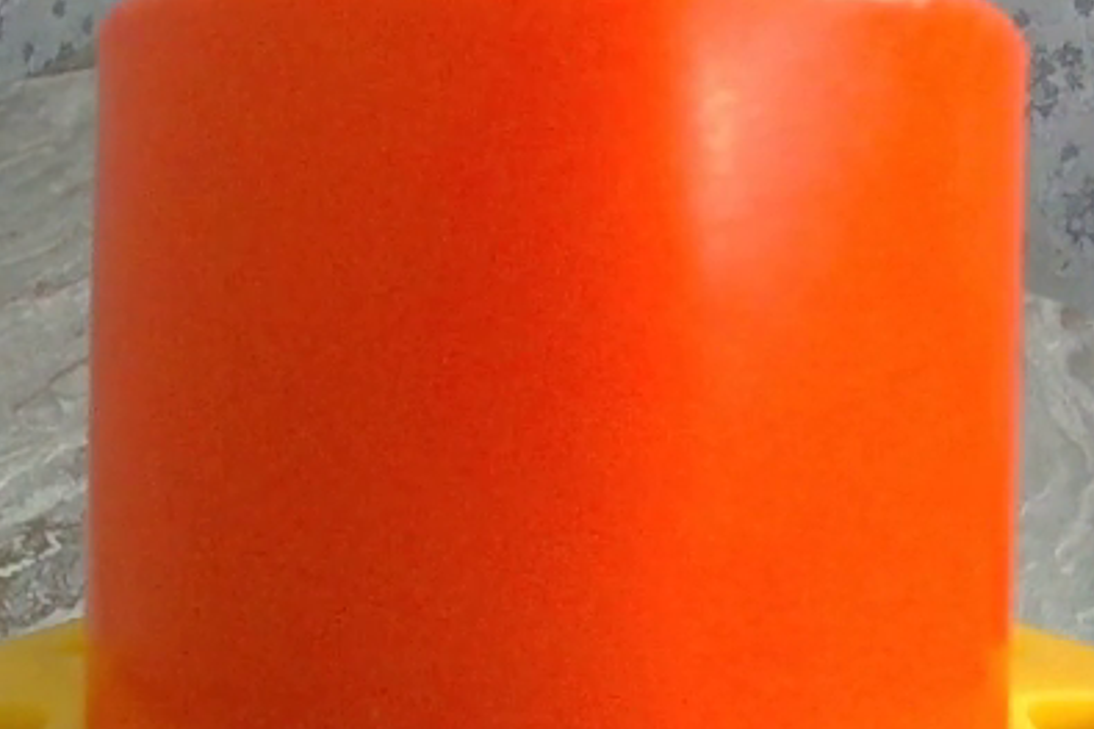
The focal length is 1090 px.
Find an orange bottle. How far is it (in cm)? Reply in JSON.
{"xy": [558, 297], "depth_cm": 4.8}
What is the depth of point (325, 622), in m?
0.051
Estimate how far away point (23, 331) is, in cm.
42.2
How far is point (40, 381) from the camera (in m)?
0.402
